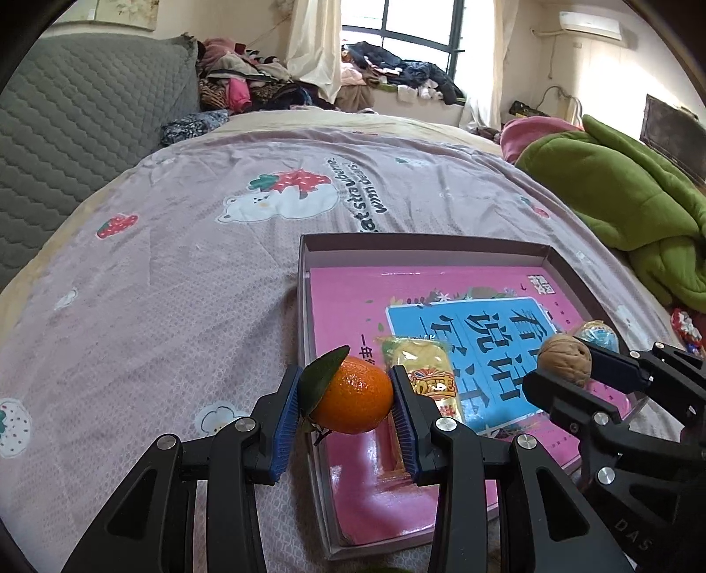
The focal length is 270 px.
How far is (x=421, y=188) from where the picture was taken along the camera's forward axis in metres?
0.391

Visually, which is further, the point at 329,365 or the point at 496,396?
the point at 496,396

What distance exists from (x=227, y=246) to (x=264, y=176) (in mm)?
184

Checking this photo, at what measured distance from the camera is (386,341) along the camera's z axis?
191mm

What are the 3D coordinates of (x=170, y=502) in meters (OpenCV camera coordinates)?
(-0.043, 0.048, 0.041)

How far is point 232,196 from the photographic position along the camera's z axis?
1.046 feet

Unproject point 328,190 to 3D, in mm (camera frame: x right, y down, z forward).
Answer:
(-28, -152, 347)

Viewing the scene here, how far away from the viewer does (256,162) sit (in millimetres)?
416

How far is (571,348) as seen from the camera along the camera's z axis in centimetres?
9.7

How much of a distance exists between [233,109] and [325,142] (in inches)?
40.77

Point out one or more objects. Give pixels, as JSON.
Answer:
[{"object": "window", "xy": [401, 26]}]

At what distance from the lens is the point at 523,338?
0.658 feet

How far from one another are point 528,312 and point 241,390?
253mm

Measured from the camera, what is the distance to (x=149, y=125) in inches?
24.18

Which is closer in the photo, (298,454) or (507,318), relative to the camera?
(298,454)

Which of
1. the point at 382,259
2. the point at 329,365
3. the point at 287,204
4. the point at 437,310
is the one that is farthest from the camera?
the point at 287,204

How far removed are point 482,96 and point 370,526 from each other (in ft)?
10.011

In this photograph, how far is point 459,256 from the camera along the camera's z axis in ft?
0.843
